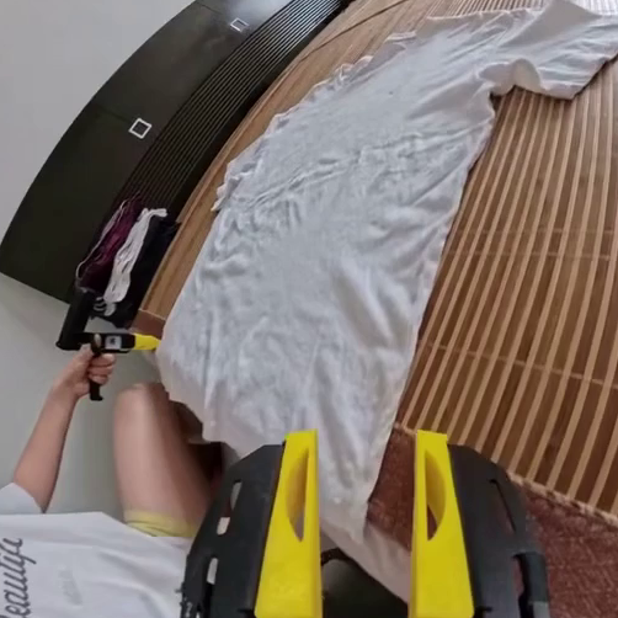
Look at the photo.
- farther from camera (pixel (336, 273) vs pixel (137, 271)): pixel (137, 271)
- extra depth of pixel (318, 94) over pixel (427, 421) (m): 0.48
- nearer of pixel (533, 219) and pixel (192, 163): pixel (533, 219)
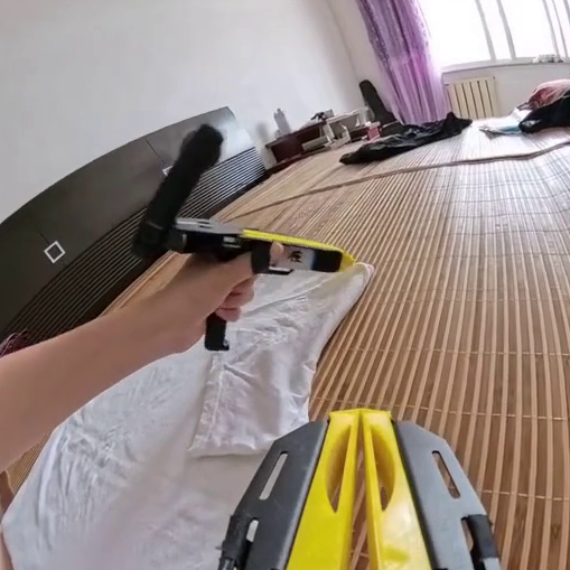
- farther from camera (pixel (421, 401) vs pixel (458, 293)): pixel (458, 293)
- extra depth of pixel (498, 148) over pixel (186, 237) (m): 0.41
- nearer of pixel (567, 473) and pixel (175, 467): pixel (567, 473)
